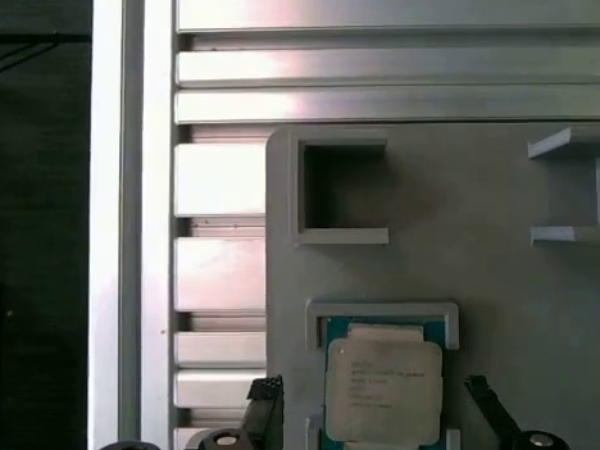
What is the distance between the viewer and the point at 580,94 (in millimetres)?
203

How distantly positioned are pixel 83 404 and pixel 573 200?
112.7 cm

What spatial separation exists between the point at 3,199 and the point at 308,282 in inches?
44.24

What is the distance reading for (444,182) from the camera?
0.20 metres

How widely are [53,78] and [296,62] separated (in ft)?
3.55

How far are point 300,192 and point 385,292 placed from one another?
0.203 ft

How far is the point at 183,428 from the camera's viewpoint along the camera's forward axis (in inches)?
8.72

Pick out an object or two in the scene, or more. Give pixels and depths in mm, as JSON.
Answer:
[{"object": "empty square pocket", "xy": [340, 190], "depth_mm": 207}, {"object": "cpu", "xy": [383, 387], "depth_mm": 190}]

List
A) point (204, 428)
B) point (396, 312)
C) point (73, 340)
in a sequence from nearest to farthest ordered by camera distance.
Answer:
1. point (396, 312)
2. point (204, 428)
3. point (73, 340)

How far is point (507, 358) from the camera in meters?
0.20

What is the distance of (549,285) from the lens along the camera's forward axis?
0.652 ft

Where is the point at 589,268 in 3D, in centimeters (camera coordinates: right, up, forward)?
(11.7, -1.8, 19.7)

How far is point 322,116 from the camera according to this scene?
21.5 cm

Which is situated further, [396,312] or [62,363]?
[62,363]

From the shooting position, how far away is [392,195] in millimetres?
206

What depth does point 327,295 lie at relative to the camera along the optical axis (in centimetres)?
20.8

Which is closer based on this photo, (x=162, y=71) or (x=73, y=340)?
(x=162, y=71)

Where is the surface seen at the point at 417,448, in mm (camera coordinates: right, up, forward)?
(44, -83, 190)
